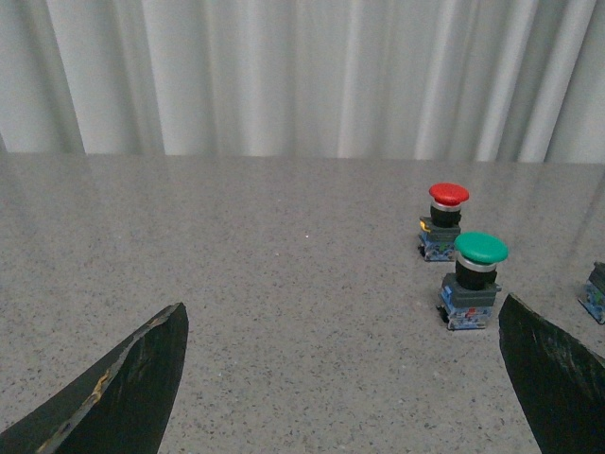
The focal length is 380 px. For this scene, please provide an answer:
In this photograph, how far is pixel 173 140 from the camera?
67.4 cm

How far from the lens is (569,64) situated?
23.92 inches

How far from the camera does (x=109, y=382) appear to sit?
0.068m

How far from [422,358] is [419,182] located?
0.381 m

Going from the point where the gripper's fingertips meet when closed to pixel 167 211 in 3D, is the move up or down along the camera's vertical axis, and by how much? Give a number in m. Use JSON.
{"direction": "up", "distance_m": 0.046}

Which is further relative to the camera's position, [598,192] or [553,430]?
[598,192]

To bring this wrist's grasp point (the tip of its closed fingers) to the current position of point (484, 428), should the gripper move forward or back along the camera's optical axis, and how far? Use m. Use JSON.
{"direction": "forward", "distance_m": 0.130}

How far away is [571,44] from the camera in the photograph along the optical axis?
592 mm

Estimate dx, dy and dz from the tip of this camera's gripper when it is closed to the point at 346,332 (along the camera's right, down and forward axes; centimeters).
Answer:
(2.5, 6.2, 20.1)

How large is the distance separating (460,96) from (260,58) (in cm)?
35.1

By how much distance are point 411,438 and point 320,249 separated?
221 millimetres

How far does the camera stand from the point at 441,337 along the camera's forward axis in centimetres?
30.0

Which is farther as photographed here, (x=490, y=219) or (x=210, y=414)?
(x=490, y=219)

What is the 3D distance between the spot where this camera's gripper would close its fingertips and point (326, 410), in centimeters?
16.9

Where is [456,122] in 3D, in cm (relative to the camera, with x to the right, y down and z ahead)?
(27.7, -19.8, 67.5)

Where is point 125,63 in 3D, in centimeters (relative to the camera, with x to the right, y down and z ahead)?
(-30.2, -28.8, 63.9)

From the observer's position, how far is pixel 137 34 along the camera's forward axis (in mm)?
609

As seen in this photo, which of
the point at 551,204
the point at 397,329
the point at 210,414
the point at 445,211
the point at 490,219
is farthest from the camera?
the point at 551,204

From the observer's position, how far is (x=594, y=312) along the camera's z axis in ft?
1.074

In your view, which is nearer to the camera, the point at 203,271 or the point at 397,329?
the point at 397,329

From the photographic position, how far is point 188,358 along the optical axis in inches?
10.87

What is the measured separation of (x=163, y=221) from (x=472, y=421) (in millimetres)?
384

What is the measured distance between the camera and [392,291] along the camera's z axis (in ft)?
1.149

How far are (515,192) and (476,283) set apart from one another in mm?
362

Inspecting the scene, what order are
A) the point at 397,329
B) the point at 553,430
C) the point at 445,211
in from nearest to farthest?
1. the point at 553,430
2. the point at 397,329
3. the point at 445,211

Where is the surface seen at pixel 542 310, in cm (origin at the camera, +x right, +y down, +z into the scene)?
(21.3, 6.9, 33.1)

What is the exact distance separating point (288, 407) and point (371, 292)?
140 millimetres
